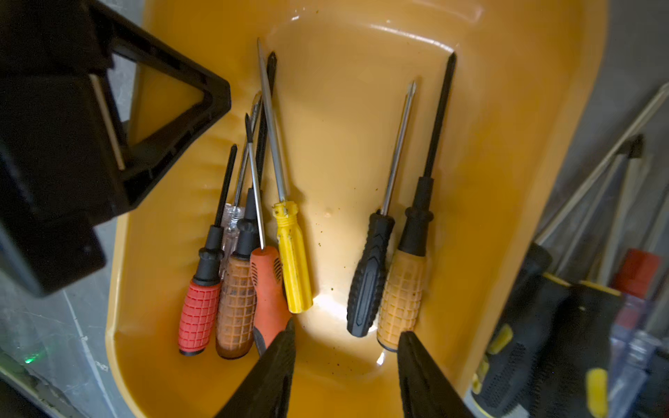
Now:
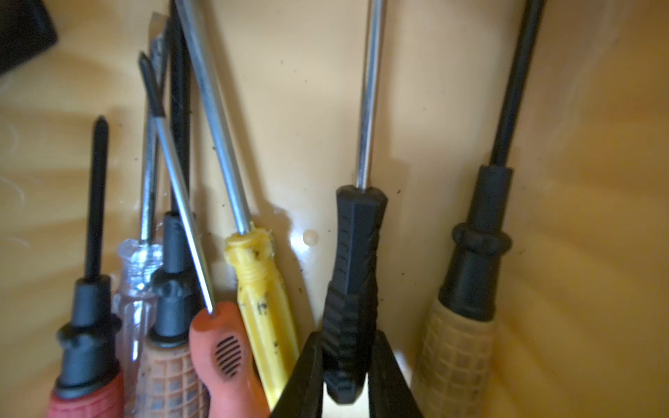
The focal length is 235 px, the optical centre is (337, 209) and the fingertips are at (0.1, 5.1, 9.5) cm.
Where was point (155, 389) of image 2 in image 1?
[233, 282]
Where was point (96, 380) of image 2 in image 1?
[211, 280]
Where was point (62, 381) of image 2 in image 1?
[196, 276]
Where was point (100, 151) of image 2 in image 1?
[232, 157]
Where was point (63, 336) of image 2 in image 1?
[200, 251]
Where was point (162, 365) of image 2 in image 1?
[238, 269]
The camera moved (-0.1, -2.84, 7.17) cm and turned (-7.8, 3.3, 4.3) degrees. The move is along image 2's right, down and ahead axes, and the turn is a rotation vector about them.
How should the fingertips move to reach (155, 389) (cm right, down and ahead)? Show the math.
In image 1: (233, 282)
Lens distortion: small
Without the rotation = (233, 282) rotated by (7.8, -3.3, -4.3) degrees = (225, 258)
Disparity in y = 258 - 389 = -131 px
Pixels from centre = 258 - 209 = 49 px
Depth = (focal length * move down - pixels from centre * move ahead) / disparity = (235 * (-2.84) - 49 * 7.17) / (-131) = (-667.4 - 351.33) / (-131) = -1018.73 / (-131) = 7.8 cm
Right of the camera ≈ -6.1 cm
Down from the camera ≈ 5.6 cm
Offset = (right, down, depth) - fingertips = (-6.1, 5.6, 7.8) - (0.1, 5.1, 9.5) = (-6.2, 0.5, -1.7) cm
If I closed now, would that point be between the fingertips? no
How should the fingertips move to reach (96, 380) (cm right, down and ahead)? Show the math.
In image 1: (211, 280)
Lens distortion: small
Without the rotation = (211, 280) rotated by (7.8, -3.3, -4.3) degrees = (202, 258)
Disparity in y = 258 - 380 = -122 px
Pixels from centre = 258 - 209 = 49 px
Depth = (focal length * move down - pixels from centre * move ahead) / disparity = (235 * (-2.84) - 49 * 7.17) / (-122) = (-667.4 - 351.33) / (-122) = -1018.73 / (-122) = 8.4 cm
Right of the camera ≈ -8.6 cm
Down from the camera ≈ 5.7 cm
Offset = (right, down, depth) - fingertips = (-8.6, 5.7, 8.4) - (0.1, 5.1, 9.5) = (-8.7, 0.6, -1.1) cm
If I closed now, would that point be between the fingertips? no
